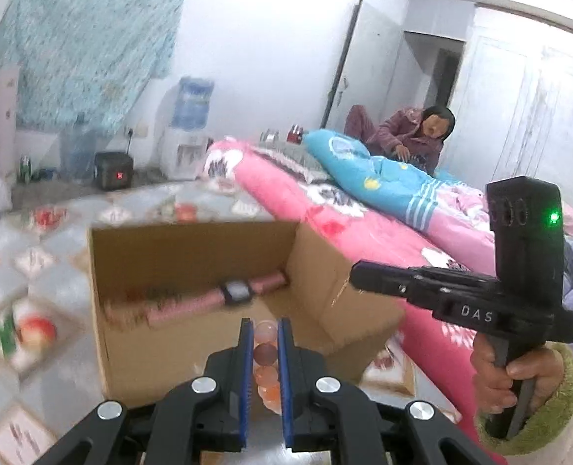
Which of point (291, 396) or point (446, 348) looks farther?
point (446, 348)

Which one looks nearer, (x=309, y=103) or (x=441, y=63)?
(x=309, y=103)

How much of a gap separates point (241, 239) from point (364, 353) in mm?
215

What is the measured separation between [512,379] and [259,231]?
1.128ft

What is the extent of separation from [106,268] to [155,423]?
31.1 centimetres

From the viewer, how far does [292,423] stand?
0.213ft

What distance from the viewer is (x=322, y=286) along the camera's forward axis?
409 millimetres

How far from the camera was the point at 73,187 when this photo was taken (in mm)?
1547

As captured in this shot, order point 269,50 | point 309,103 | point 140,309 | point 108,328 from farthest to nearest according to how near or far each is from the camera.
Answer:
point 309,103, point 269,50, point 140,309, point 108,328

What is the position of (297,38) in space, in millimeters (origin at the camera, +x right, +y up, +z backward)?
(115, 1622, -2157)

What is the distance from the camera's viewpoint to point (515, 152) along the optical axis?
202.9cm

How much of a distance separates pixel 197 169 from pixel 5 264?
1880 mm

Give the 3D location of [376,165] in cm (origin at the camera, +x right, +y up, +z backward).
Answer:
(41.0, 30.6, -132.1)

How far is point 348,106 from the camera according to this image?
272.3 cm

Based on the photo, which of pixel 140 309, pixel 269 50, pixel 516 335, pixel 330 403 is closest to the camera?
pixel 330 403

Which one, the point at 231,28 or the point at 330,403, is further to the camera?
the point at 231,28

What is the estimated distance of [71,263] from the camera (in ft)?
1.204

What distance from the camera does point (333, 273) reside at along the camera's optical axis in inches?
15.38

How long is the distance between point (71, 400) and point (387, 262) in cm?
55.9

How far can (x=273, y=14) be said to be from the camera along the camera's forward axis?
6.405 feet

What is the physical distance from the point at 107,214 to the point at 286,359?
0.555 meters

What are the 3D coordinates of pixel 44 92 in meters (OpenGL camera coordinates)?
(-1.513, 0.944, -1.329)

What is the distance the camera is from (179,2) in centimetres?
154.6
